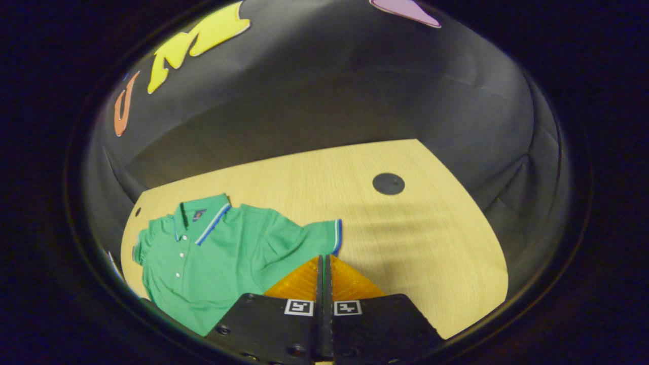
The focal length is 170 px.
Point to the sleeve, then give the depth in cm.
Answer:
[317,235], 20.7 cm

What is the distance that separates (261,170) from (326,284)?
31.7 cm

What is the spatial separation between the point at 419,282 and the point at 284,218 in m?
0.22

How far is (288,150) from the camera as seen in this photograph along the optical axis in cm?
36.1

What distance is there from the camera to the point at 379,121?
31.5 centimetres

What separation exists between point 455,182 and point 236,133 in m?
0.46

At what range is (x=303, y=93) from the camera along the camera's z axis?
23.9 cm

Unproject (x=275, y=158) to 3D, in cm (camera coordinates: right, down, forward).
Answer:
(-12.3, -7.8, 37.6)

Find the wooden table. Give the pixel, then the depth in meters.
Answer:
(405,238), 0.189 meters

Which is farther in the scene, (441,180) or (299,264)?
(441,180)

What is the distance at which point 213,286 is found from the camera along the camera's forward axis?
0.14 meters

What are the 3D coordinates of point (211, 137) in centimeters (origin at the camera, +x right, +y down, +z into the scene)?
(-25.3, -12.3, 27.9)

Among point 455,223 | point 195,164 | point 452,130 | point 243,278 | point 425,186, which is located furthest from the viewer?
point 195,164

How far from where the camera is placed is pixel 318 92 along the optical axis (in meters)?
0.24

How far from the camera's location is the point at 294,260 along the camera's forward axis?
0.18 meters

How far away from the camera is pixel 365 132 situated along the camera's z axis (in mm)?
341

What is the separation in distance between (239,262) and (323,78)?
13.84 inches

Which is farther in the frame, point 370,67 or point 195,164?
point 195,164

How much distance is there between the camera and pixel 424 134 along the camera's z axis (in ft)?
1.13

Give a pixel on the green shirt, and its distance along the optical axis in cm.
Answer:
(213,258), 18.4 cm
